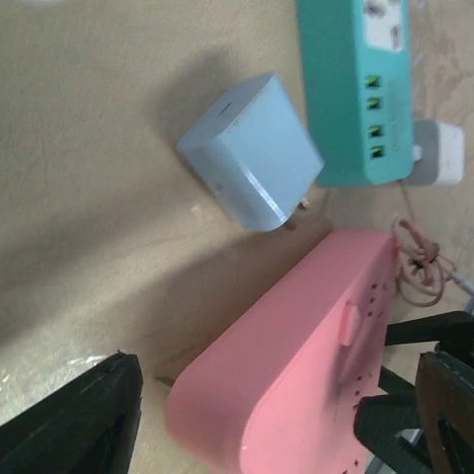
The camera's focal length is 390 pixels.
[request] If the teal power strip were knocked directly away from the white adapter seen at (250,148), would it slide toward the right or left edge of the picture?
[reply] right
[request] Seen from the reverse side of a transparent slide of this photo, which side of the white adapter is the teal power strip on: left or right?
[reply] left
